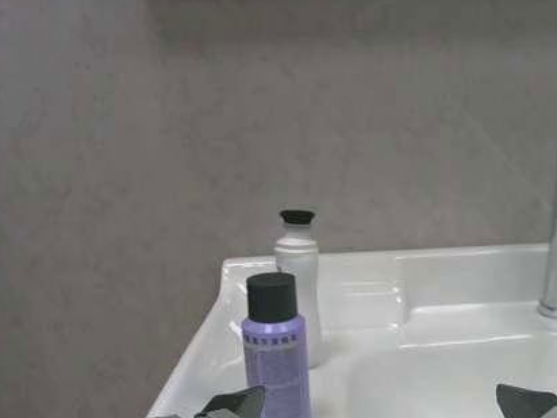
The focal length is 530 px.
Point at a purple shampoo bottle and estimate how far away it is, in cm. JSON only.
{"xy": [273, 328], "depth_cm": 35.5}
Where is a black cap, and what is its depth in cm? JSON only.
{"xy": [269, 288], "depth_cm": 34.8}
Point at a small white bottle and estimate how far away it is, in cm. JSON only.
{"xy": [296, 253], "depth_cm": 46.0}
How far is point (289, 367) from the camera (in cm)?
36.6
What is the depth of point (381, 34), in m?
0.579
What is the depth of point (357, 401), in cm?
49.2
